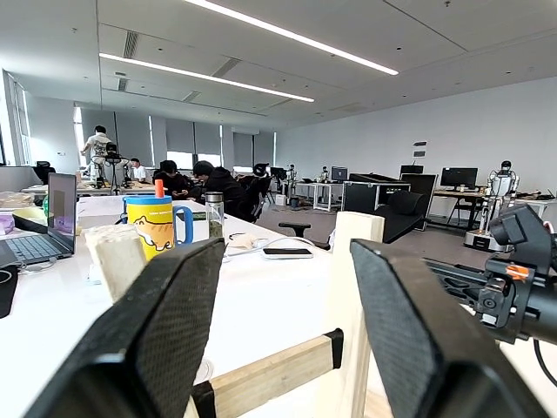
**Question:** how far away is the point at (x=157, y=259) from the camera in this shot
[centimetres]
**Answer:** 7 cm

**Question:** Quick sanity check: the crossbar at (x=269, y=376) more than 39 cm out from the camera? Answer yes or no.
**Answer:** no

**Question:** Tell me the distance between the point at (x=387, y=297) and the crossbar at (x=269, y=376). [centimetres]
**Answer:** 13 cm

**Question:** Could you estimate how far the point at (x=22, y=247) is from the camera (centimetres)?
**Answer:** 80 cm

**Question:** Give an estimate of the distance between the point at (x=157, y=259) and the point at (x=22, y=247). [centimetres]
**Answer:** 106 cm

